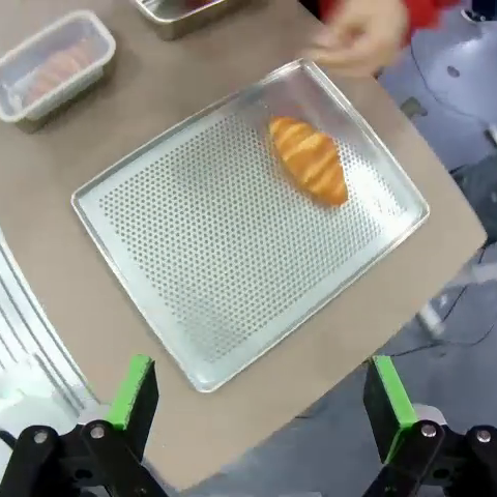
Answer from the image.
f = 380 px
Query: Which side of the image, left or right, is nearer to the container at (39, 77)?
Result: left
Query: Stitching this image onto the right end of a panorama, would the container at (39, 77) sit nearer the stitch line than the far edge?
Result: yes
